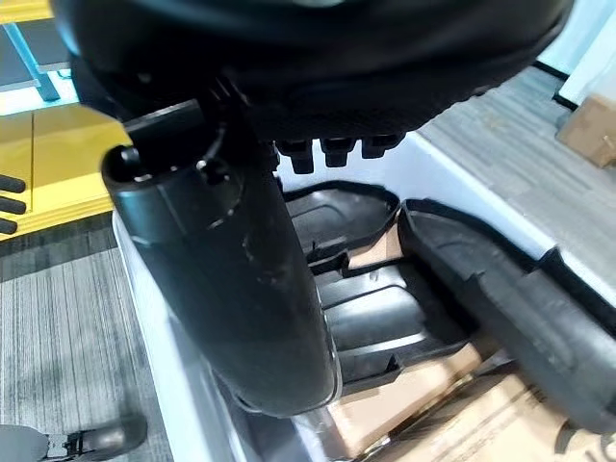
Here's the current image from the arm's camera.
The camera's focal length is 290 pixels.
[request] what depth is the point at (449, 355) at
Tell me briefly.
[reply] Depth: 32.7 cm.
[request] how far is the point at (561, 144) from the point at (449, 355) in real life
Tell me briefly.
[reply] Around 164.4 cm, point to point.
[request] What's the camera depth reading for the point at (409, 392)? Answer in a sentence.
[reply] The point at (409, 392) sits about 30.7 cm away.
[request] How far is the point at (532, 392) from me, looking through this camera? Tell me briefly.
[reply] About 28.6 cm.
[request] depth of the point at (127, 320)
Tell me briefly.
[reply] 71.7 cm.
[request] Work out how far the point at (380, 227) is from the camera's viewpoint. Answer in a sentence.
[reply] The point at (380, 227) sits about 40.9 cm away.
[request] Give me the range from the camera to the point at (561, 144). Answer in a sentence.
[reply] I'd say 141.9 cm.
[request] Find the depth of the point at (576, 170). Tell me briefly.
[reply] 127.4 cm, roughly.
